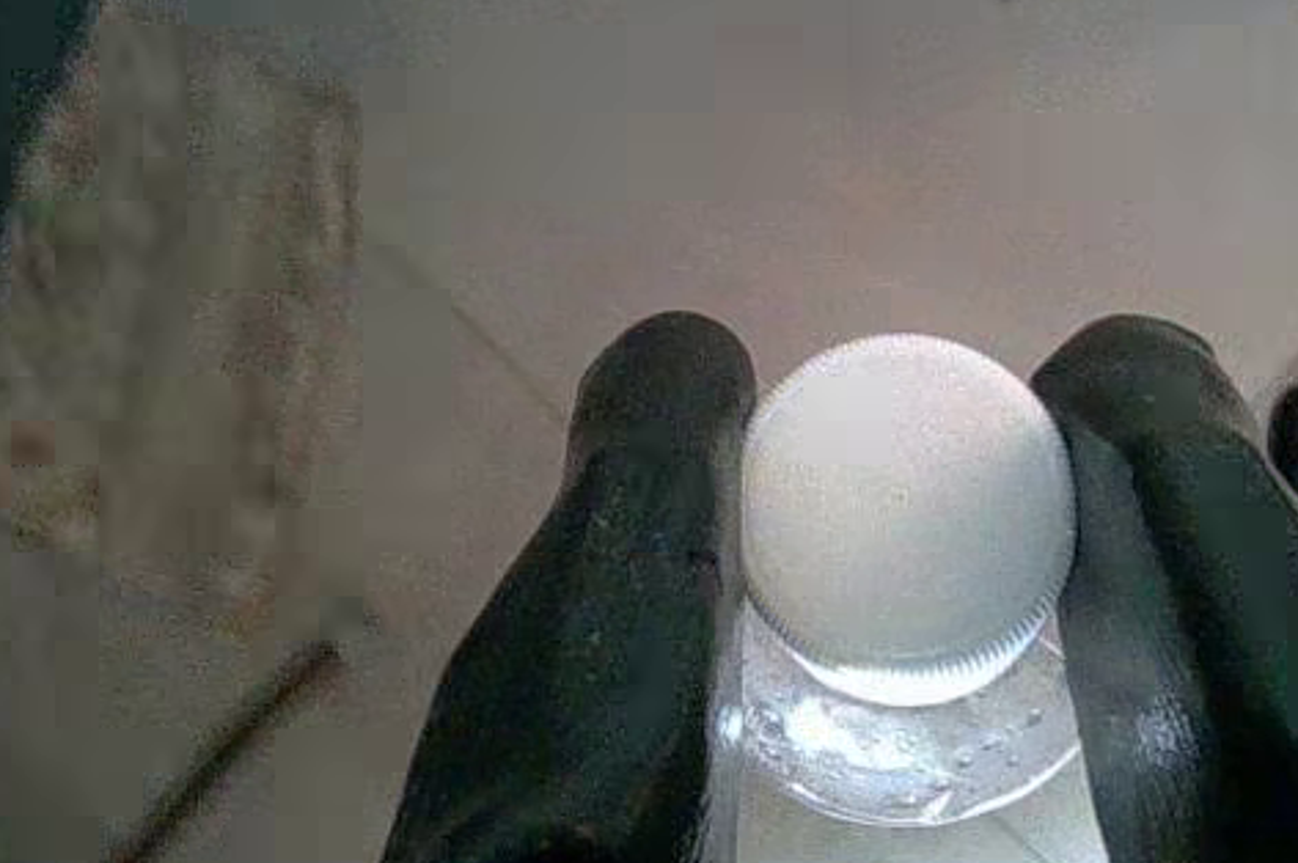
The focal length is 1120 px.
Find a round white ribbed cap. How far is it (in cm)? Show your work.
Location: (903, 463)
Edges: (908, 336), (908, 704)
Span in the image = 704 - 336 = 368 px
Actual span ≈ 2.9 cm
Depth = focal length × actual span / span in the image = 1120 × 2.9 / 368 = 8.8 cm
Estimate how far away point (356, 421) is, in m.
0.77
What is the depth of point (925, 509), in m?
0.09
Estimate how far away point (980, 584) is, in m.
0.09
